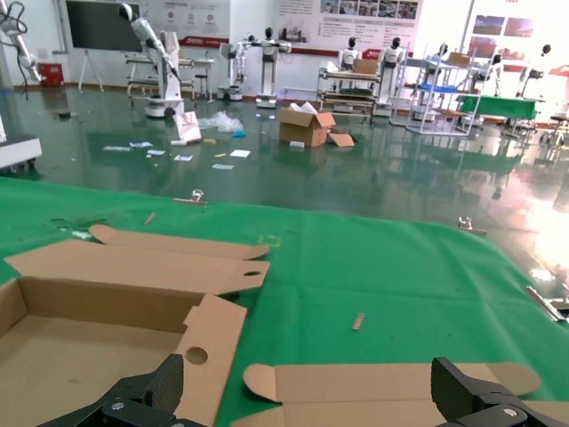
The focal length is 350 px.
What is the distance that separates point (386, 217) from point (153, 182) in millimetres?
1807

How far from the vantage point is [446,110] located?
186.29 inches

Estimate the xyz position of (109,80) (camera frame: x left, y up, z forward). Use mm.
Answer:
(2779, 2129, 5433)

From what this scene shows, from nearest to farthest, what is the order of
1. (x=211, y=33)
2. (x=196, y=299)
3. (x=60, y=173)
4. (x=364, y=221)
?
(x=196, y=299) < (x=364, y=221) < (x=60, y=173) < (x=211, y=33)

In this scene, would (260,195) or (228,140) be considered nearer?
(260,195)

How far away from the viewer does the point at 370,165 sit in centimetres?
345.2

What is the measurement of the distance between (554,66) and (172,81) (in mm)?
5144

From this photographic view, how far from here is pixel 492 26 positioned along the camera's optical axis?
4.713m

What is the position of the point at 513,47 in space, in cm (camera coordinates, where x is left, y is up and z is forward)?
(-310.9, 230.4, 471.5)

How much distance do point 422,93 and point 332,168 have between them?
8.176 feet

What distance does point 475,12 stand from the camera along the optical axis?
4.731 metres

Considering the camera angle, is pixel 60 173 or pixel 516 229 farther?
pixel 60 173

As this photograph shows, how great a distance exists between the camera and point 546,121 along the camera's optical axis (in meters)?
4.812

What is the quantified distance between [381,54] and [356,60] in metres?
0.352

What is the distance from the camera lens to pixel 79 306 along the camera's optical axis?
1.337 feet

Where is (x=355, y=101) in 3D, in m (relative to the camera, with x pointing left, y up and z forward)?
(-0.976, 1.616, 4.934)

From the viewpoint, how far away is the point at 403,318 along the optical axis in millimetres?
464

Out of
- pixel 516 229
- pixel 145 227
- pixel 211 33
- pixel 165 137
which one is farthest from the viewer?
pixel 211 33

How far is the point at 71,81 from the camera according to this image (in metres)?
5.484

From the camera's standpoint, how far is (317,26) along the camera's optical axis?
17.492 feet

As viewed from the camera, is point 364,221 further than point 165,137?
No

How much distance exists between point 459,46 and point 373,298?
5.634 metres

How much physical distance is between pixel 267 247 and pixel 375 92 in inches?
198.55
